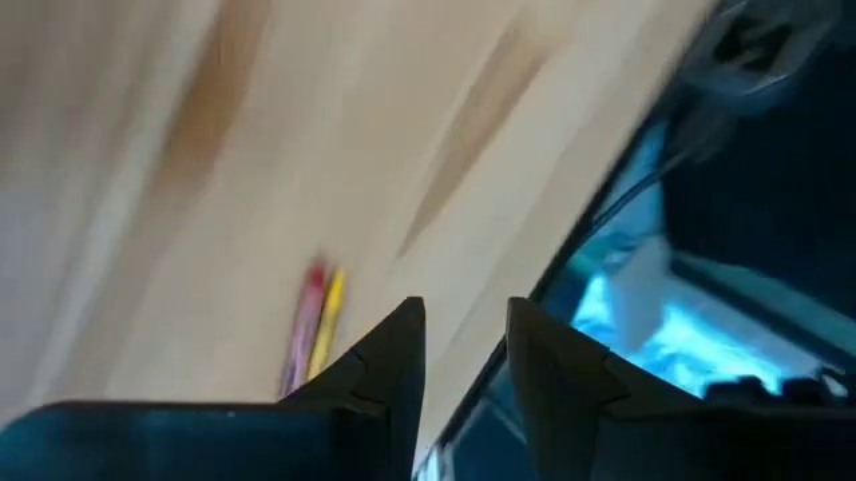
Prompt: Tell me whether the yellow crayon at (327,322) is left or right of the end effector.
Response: Left

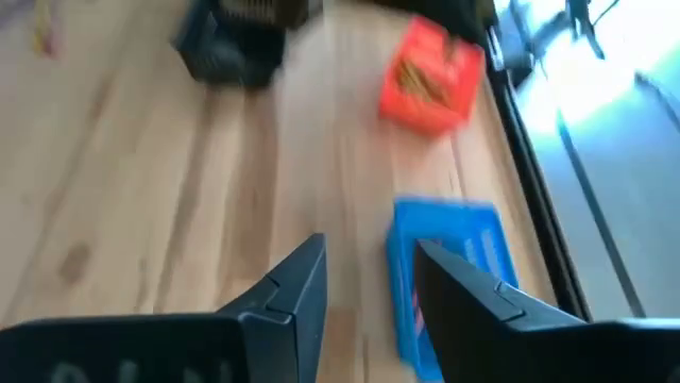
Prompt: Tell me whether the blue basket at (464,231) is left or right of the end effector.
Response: Right

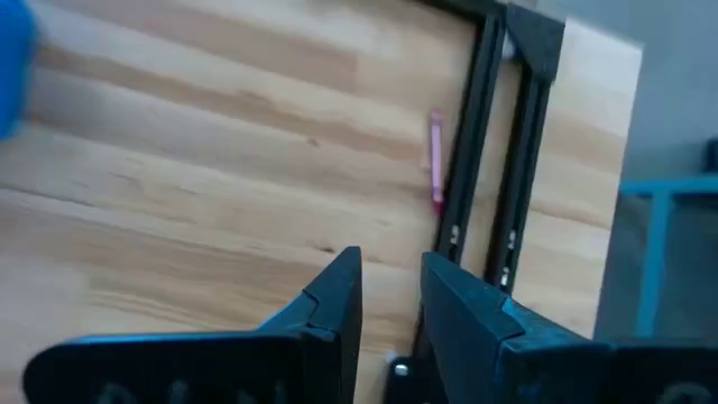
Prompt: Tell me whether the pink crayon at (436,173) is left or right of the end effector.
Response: Right

